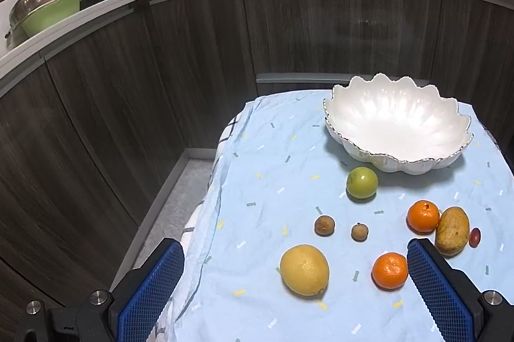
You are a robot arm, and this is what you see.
The green apple measures 4.7 centimeters across.
Depth-wise, of the light blue cloth and the green apple, the nearer is the light blue cloth.
